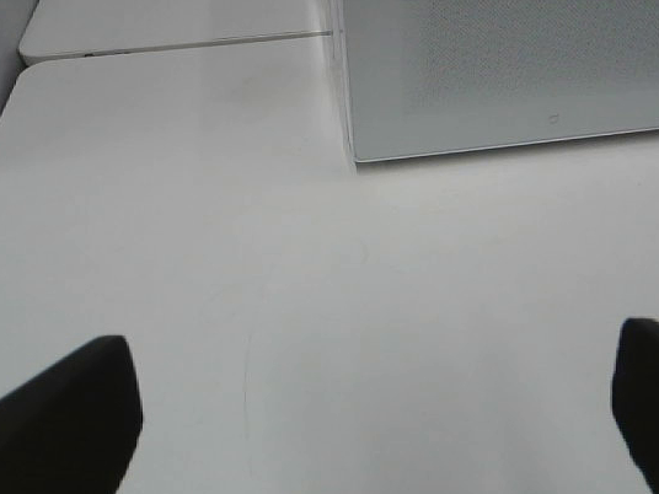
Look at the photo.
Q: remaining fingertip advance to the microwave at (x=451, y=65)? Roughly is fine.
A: approx. 0.39 m
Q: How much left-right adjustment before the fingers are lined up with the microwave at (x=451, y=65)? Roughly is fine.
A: 0.06 m to the right
